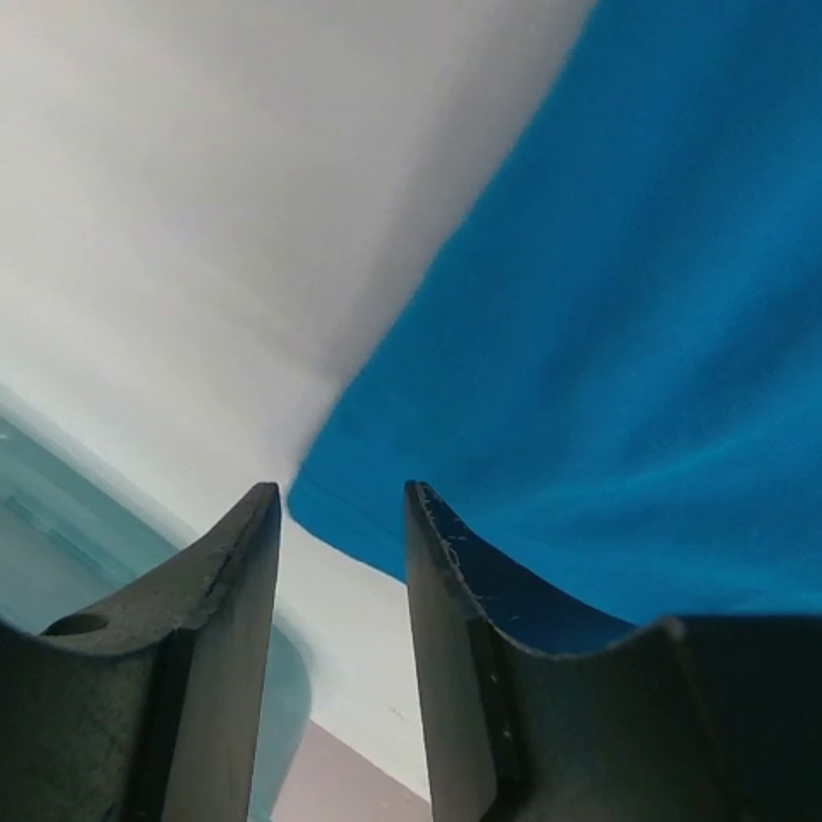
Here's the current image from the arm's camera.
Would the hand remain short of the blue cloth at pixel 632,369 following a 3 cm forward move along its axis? No.
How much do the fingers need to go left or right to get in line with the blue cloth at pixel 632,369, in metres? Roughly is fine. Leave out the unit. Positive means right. +0.06
